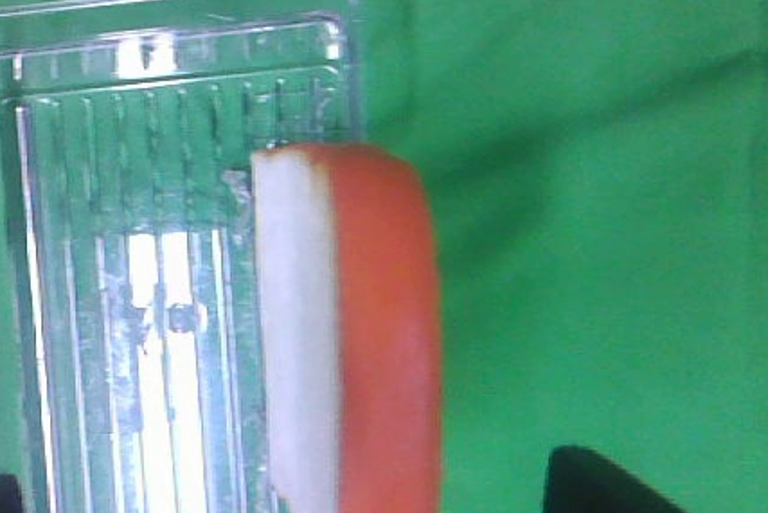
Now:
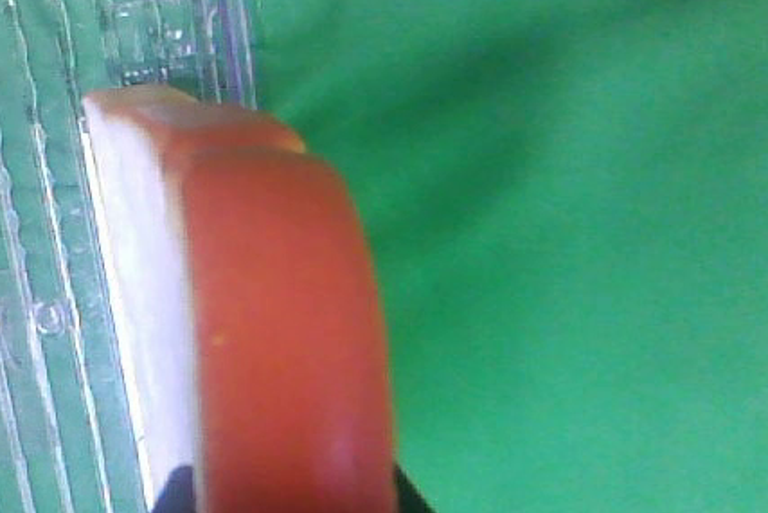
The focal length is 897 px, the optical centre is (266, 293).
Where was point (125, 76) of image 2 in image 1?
[256, 144]
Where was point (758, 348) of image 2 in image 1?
[707, 357]
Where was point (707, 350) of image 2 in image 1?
[671, 358]
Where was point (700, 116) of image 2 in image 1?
[661, 189]
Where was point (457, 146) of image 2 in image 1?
[492, 203]
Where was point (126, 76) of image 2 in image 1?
[257, 144]
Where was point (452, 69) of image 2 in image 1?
[489, 149]
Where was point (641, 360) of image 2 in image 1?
[623, 365]
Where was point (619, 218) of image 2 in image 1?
[606, 259]
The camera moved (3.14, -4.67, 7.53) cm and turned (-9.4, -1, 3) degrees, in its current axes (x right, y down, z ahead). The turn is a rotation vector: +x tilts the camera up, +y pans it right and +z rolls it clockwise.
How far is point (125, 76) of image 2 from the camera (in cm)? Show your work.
Match in image 1: (256, 144)
Lens distortion: small
With the camera's turn undone = (256, 144) rotated by (9.4, 1, -3) degrees = (260, -12)
Parallax in x = 260 - 125 = 135 px
Pixels from centre = 260 - 266 = -6 px
Depth = (focal length × move right - pixels from centre × move ahead) / parallax = (897 × 3.14 - (-6) × 7.53) / 135 = (2816.58 - (-45.18)) / 135 = 2861.76 / 135 = 21.2 cm
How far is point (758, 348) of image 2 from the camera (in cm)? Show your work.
Match in image 1: (707, 357)
Lens distortion: small
With the camera's turn undone = (707, 357) rotated by (9.4, 1, -3) degrees = (727, 186)
Parallax in y = 186 - 348 = -162 px
Pixels from centre = 186 - 293 = -107 px
Depth = (focal length × move down - pixels from centre × move ahead) / parallax = (897 × (-4.67) - (-107) × 7.53) / (-162) = (-4188.99 - (-805.71)) / (-162) = -3383.28 / (-162) = 20.9 cm
